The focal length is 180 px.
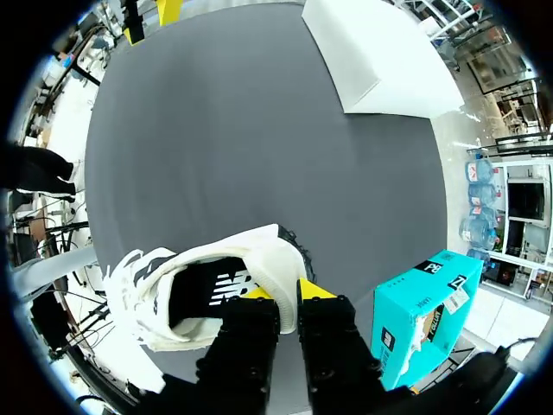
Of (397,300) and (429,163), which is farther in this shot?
(429,163)

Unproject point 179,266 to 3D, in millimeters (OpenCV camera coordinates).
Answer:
(-75, 37, 103)

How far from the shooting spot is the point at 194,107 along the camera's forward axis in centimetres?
27.7

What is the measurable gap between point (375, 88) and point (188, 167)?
1.130 feet

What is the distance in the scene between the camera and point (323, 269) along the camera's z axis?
1.116 ft

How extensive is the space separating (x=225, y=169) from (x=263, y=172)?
6.8 cm

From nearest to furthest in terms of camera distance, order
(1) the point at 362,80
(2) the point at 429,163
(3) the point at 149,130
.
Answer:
1. (1) the point at 362,80
2. (3) the point at 149,130
3. (2) the point at 429,163

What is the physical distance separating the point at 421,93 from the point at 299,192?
0.302 m

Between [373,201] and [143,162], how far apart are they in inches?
18.98

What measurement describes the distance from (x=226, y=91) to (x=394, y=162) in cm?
38.4

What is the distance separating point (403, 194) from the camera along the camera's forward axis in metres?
0.355

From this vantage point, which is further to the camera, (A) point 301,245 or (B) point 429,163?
(B) point 429,163

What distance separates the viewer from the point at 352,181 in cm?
33.3

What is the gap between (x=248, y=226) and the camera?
1.024ft

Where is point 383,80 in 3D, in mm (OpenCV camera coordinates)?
(135, -190, 184)

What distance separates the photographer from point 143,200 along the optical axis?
0.276 metres

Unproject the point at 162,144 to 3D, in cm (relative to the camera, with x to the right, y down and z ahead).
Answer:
(-25.0, -13.4, 27.4)

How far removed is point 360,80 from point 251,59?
0.784 feet

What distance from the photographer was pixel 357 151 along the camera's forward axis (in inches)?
13.00

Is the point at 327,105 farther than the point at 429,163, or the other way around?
the point at 429,163

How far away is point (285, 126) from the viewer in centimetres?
30.7

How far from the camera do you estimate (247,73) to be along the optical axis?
0.938ft

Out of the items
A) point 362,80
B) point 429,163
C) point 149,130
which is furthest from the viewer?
point 429,163
